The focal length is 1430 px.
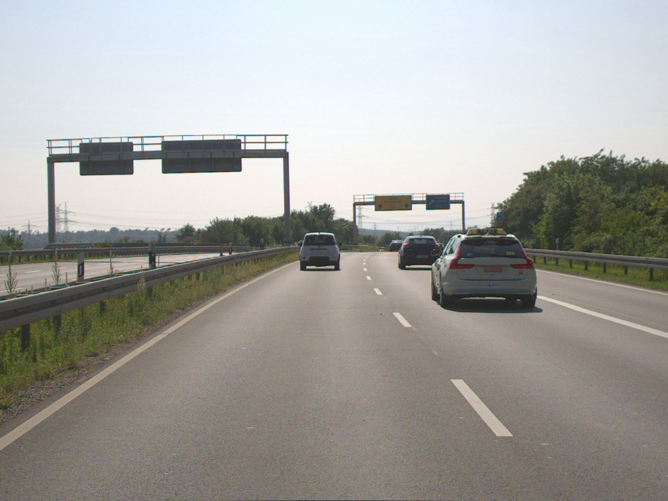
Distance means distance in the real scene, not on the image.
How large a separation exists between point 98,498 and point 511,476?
2552 mm

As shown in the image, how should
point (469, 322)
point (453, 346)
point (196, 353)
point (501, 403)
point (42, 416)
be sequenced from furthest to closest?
point (469, 322) → point (453, 346) → point (196, 353) → point (501, 403) → point (42, 416)

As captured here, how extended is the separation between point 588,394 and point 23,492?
6.46 meters

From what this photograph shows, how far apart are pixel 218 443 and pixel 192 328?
11772mm

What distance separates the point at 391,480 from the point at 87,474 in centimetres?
188

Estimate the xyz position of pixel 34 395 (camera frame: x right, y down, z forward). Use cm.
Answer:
(-274, 131, 1304)

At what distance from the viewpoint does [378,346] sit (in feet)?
60.5

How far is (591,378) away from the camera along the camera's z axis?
48.1 feet

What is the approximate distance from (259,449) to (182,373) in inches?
207

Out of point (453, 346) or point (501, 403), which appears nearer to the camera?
point (501, 403)

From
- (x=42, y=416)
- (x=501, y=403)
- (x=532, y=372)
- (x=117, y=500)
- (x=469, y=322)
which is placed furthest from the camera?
(x=469, y=322)

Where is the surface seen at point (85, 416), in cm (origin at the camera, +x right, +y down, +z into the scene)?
(-201, 133, 1154)

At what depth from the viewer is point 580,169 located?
75.2m

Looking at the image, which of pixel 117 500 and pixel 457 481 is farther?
pixel 457 481

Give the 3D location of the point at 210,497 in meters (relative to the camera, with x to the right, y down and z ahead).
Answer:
(-0.71, 1.41, 8.20)

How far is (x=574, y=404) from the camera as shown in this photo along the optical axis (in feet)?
41.2

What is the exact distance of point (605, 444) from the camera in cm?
1025

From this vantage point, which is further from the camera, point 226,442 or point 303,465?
point 226,442

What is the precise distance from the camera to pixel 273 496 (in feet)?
26.9

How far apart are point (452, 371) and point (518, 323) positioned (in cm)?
807

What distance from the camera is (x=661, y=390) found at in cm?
1365

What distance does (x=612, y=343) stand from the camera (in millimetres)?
18941

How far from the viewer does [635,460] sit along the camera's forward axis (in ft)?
31.2
